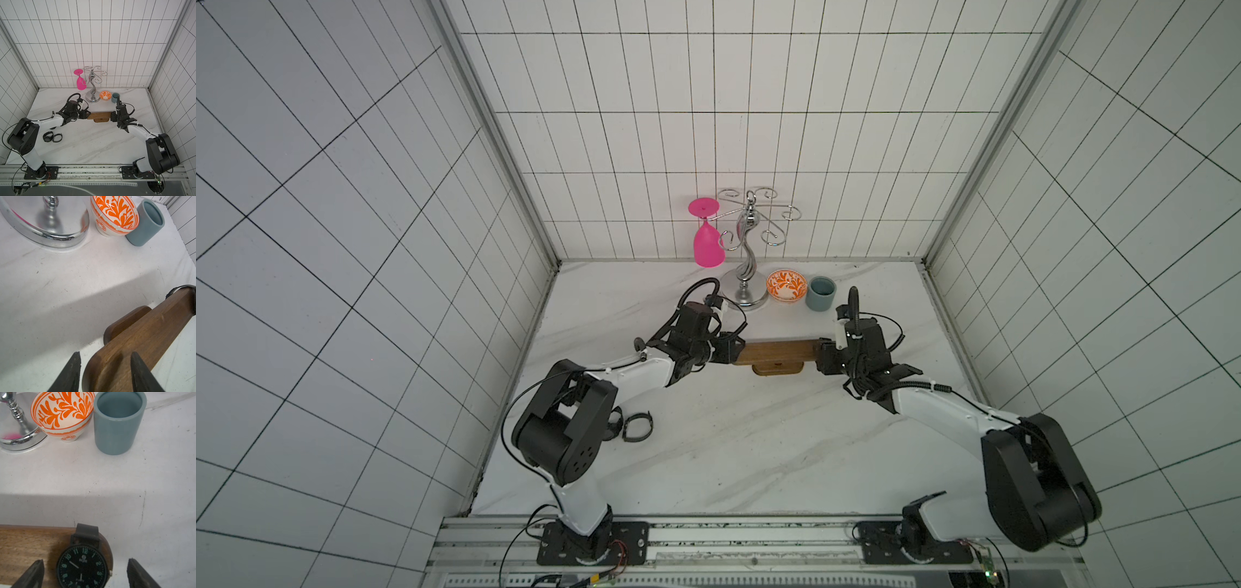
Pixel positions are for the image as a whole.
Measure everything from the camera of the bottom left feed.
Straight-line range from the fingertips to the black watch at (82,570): 3 mm.
